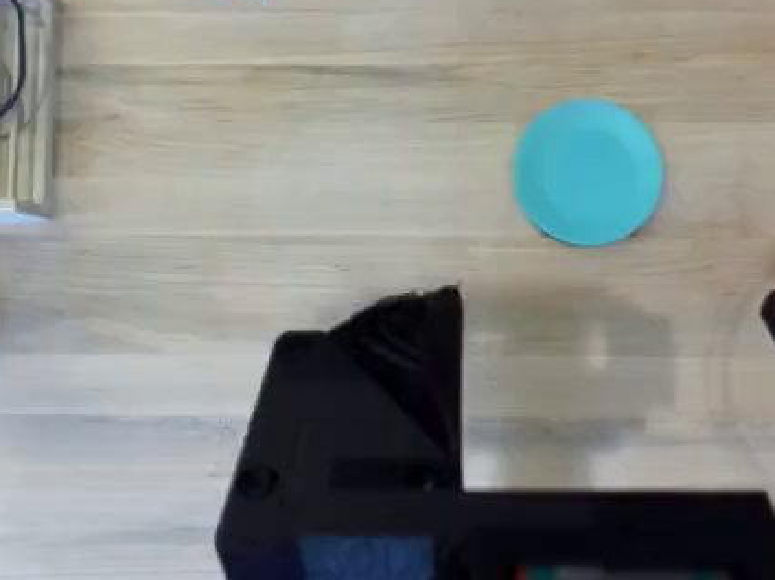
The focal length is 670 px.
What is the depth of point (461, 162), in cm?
52.4
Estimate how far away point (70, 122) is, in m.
0.532
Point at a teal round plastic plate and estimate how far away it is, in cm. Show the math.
Location: (588, 164)
Edge pixels: (514, 173), (663, 173)
Apparent span = 663 − 514 = 149 px
Actual span ≈ 11.4 cm
Distance = focal length × actual span ÷ apparent span = 670 × 11.4 ÷ 149 = 51.3 cm
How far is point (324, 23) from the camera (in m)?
0.540
